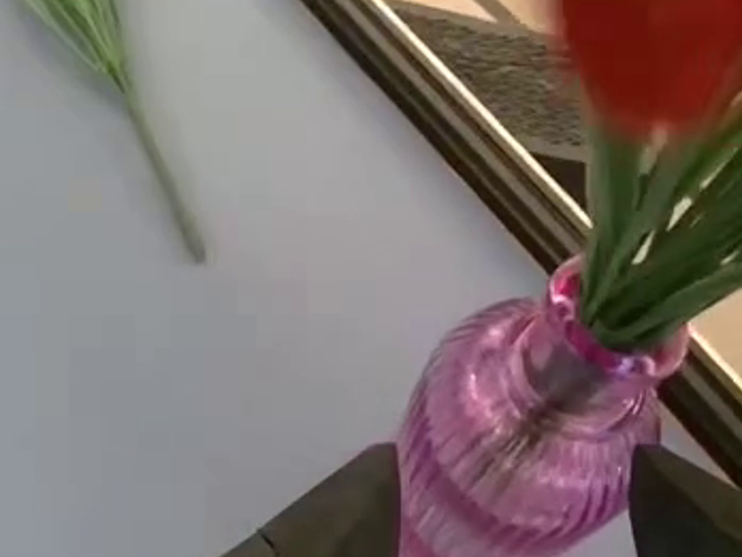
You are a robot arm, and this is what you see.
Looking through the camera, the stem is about 0.267 meters away.
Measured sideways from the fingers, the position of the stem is 0.113 meters to the left.
